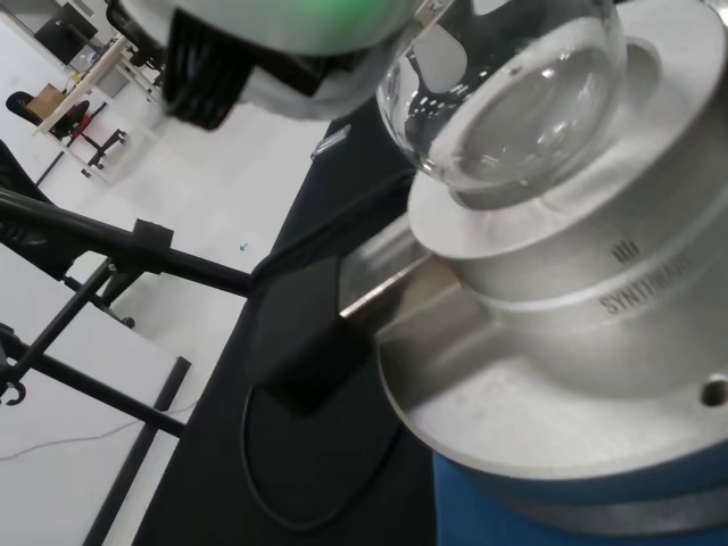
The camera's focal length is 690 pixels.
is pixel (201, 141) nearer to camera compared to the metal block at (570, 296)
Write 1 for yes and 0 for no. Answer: 0
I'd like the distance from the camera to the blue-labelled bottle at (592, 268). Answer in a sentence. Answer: I don't see any blue-labelled bottle in this image.
